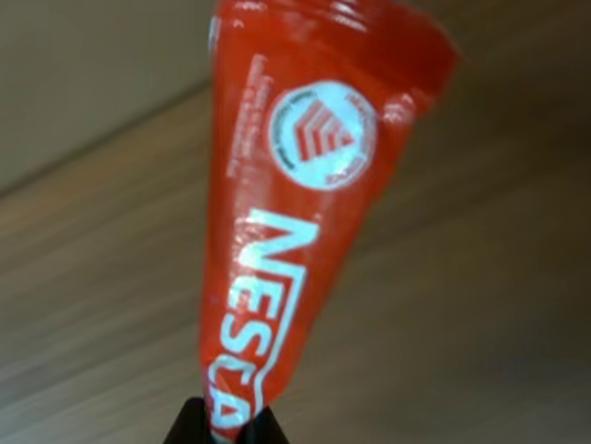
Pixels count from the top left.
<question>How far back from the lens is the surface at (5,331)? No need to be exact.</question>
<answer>0.24 m.</answer>
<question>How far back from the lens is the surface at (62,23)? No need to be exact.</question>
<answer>0.19 m.</answer>
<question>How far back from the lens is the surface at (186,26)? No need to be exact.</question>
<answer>0.23 m.</answer>
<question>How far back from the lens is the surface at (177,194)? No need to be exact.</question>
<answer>0.26 m.</answer>
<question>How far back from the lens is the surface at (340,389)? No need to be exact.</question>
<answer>0.24 m.</answer>
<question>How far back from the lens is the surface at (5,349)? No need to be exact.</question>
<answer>0.23 m.</answer>
